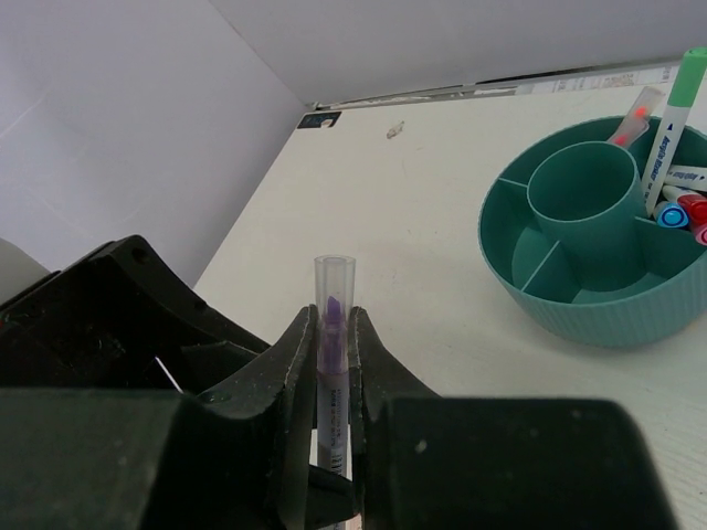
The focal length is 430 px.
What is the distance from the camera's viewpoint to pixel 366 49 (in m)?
0.64

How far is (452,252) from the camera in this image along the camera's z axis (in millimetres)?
451

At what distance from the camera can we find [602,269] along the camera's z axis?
0.958 feet

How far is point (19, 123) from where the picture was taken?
58.7 centimetres

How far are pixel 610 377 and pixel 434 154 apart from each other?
1.100 feet

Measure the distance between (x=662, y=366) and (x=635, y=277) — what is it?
63 millimetres

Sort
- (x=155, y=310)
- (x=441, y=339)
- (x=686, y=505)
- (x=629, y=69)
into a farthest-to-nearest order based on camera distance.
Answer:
(x=629, y=69), (x=441, y=339), (x=686, y=505), (x=155, y=310)

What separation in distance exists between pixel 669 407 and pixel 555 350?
0.08 meters

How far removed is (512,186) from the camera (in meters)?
0.33

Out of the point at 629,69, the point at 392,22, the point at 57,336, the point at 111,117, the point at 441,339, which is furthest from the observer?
the point at 111,117

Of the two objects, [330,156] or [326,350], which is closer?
[326,350]

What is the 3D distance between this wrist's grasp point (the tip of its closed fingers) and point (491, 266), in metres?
0.18

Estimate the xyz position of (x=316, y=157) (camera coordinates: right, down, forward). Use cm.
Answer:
(-6.2, -18.9, 71.7)

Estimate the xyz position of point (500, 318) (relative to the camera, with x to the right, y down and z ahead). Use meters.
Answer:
(0.130, 0.042, 0.382)

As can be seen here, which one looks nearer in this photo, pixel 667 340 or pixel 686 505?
pixel 686 505

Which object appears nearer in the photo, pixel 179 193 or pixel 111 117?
pixel 111 117

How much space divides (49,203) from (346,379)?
2.196 ft

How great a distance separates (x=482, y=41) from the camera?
532mm

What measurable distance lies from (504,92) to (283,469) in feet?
1.89

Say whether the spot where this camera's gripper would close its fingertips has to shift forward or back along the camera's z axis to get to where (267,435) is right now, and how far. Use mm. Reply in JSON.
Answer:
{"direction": "back", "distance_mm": 92}

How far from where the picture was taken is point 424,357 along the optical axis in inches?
16.08

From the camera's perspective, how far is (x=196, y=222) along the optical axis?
77.6cm

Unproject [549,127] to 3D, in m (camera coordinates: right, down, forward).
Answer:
(0.207, -0.153, 0.455)

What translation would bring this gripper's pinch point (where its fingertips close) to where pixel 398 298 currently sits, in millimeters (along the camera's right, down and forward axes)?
(54, 12, 314)

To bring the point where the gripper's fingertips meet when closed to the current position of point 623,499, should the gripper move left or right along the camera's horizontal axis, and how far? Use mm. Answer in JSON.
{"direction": "right", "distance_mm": 25}

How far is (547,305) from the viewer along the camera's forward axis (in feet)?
0.87
